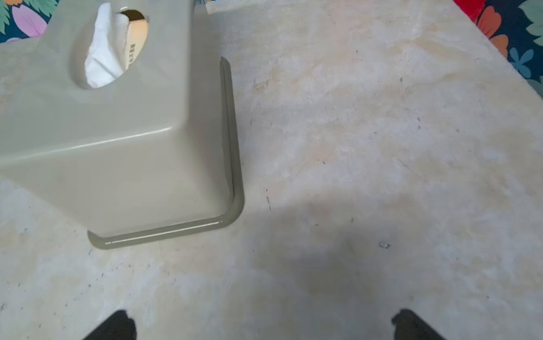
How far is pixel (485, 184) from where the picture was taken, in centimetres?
21.8 cm
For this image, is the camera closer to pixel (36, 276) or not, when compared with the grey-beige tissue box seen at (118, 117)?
no
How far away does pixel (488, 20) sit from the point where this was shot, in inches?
14.5 in
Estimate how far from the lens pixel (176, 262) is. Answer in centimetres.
19.1 cm
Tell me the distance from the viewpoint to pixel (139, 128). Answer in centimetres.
12.9 cm
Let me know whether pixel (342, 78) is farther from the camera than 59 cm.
no
